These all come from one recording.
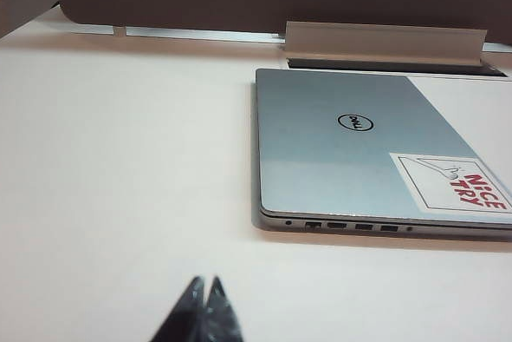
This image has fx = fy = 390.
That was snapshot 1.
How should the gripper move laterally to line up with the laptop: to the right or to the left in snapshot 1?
right
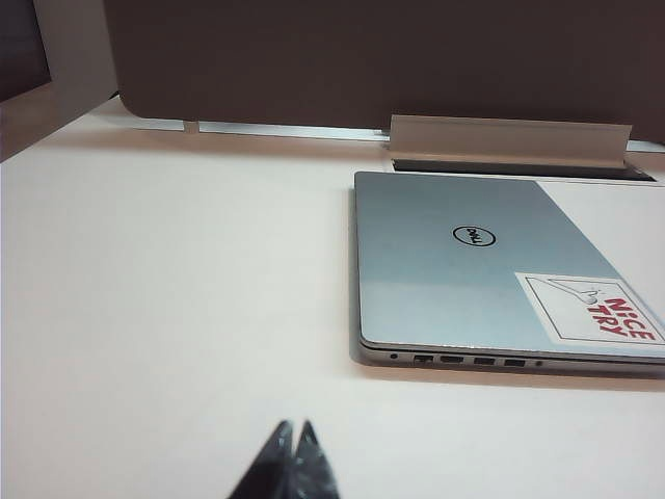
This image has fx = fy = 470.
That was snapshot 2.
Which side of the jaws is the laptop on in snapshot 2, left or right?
right
